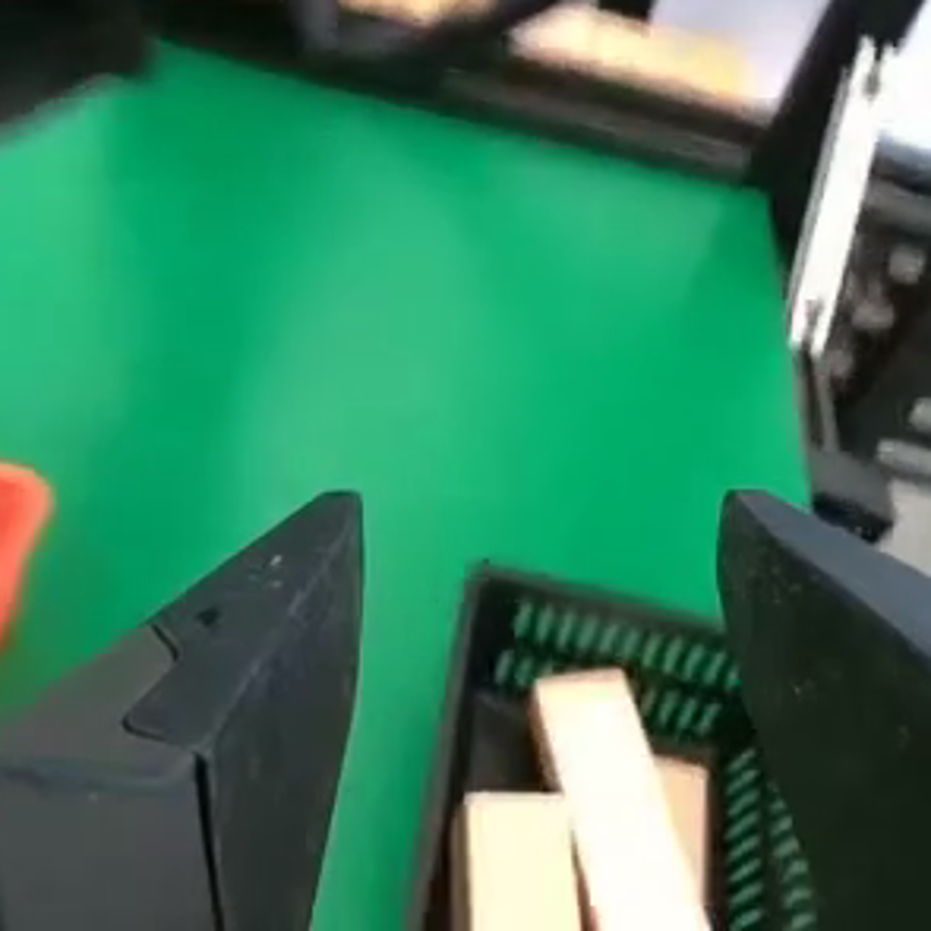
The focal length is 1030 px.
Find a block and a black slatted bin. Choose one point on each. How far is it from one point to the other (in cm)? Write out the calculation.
Block: at (588, 740), depth ≈ 29.9 cm
Black slatted bin: at (541, 626), depth ≈ 31.2 cm
Offset in the image plane ≈ 3.3 cm
Depth offset = 31.2 - 29.9 = 1.3 cm
Straight-line distance = √(offset in the image plane² + depth offset²) = √(3.3² + 1.3²) = 3.5 cm
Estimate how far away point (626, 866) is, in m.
0.274
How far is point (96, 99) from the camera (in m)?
0.514
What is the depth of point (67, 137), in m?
0.490
